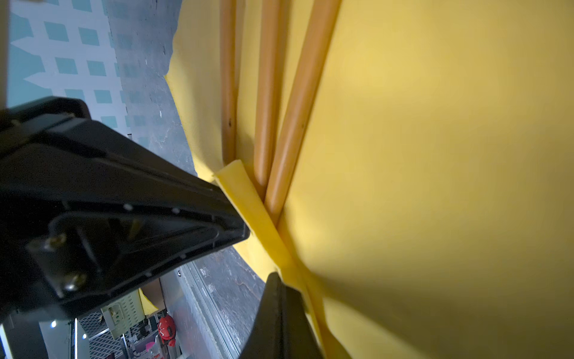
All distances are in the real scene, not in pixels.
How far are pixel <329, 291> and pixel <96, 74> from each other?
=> 0.668 m
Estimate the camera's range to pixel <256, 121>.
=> 0.080 m
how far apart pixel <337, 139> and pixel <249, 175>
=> 0.048 m
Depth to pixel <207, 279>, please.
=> 0.217 m
